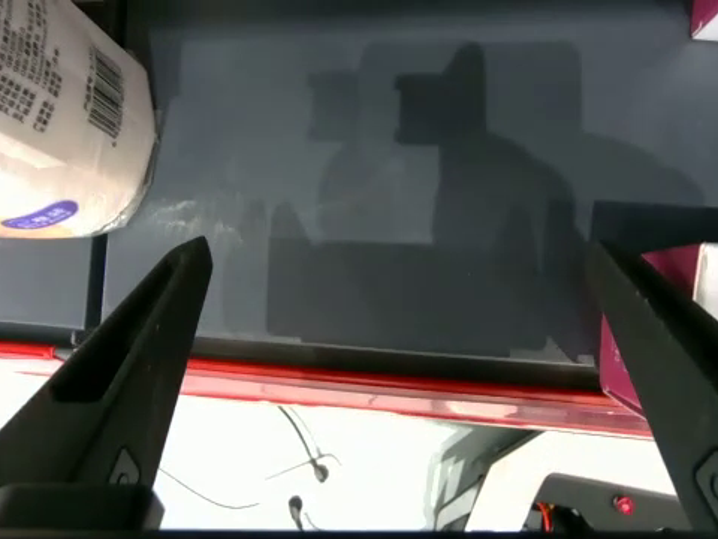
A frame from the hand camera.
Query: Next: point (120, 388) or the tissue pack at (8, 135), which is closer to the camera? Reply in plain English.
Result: Point (120, 388), by the look of it.
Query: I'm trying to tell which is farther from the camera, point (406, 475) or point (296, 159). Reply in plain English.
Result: Point (406, 475).
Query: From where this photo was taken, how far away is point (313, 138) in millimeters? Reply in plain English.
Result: Roughly 186 millimeters from the viewpoint.
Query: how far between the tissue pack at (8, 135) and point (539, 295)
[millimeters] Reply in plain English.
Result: About 167 millimeters, straight-line.
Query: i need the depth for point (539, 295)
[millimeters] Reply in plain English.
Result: Maybe 167 millimeters.
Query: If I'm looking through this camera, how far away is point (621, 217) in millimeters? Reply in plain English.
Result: 165 millimeters from the camera.
